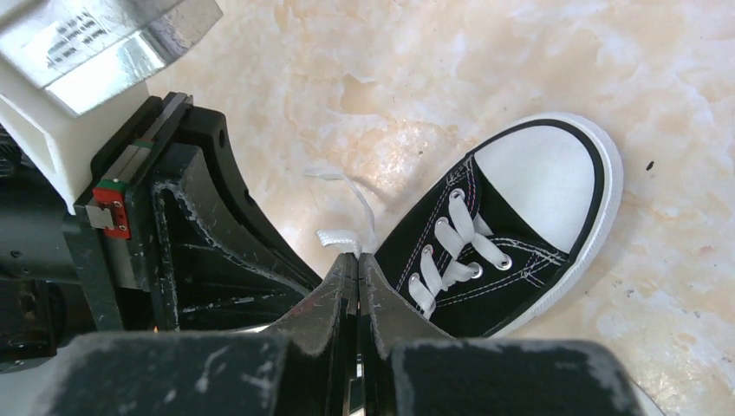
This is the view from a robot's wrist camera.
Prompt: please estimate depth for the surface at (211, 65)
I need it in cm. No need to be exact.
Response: 36 centimetres.

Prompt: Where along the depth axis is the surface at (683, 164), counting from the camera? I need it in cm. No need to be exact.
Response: 19 centimetres.

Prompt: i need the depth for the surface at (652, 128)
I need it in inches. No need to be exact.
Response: 8 inches.

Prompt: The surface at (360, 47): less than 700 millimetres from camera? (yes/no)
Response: Yes.

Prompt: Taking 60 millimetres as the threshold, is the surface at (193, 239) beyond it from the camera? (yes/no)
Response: Yes.

